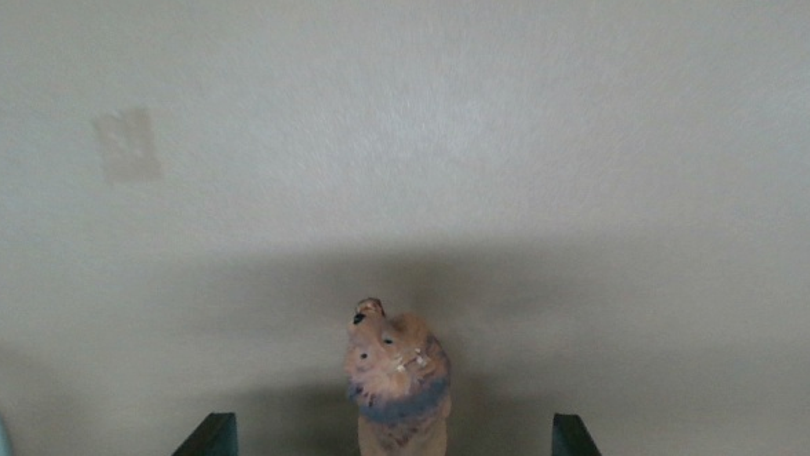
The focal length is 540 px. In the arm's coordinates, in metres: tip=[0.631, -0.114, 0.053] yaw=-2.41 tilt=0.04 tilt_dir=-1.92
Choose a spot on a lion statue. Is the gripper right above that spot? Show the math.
Lion statue: pixel (398, 419)
Where the gripper would land: (396, 426)
Error right in the picture: about 0.001 m
Error up in the picture: about 0.004 m
Picture right, in the arm's axes = (cos(yaw), sin(yaw)) = (cos(-2.41), sin(-2.41)) = (-0.744, -0.668)
Picture up, in the arm's axes = (-sin(yaw), cos(yaw)) = (0.668, -0.744)
Move = error right * picture right + error up * picture up = 0.001 * (-0.744, -0.668) + 0.004 * (0.668, -0.744) = (0.002, -0.004) m
Target = tip + move = (0.631, -0.114) + (0.002, -0.004) = (0.633, -0.118) m
Distance to move = sqrt(0.002^2 + (-0.004)^2) = 0.004 m
Lined up (within 0.02 m)? 0.004 < 0.02, so yes
